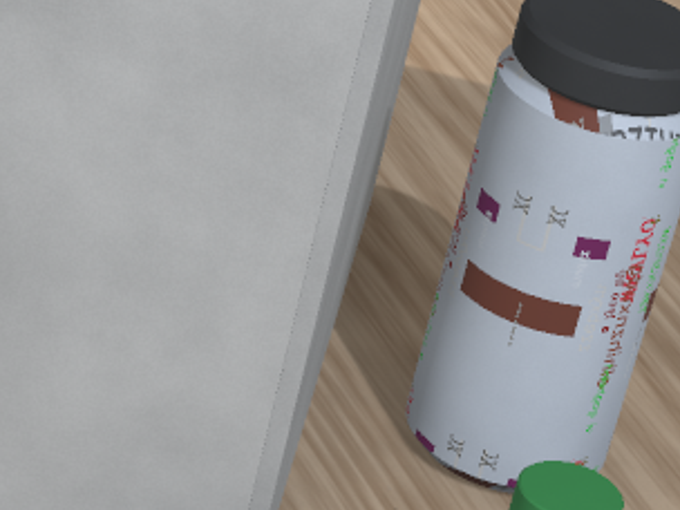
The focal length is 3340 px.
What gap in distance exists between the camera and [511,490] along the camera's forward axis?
1003mm

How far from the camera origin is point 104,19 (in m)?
0.809

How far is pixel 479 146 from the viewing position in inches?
38.29

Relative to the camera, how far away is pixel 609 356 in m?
0.983

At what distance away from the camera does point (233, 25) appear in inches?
31.69

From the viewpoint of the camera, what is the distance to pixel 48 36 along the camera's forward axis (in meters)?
0.813

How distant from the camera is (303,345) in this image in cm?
84.6

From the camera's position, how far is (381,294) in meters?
1.095
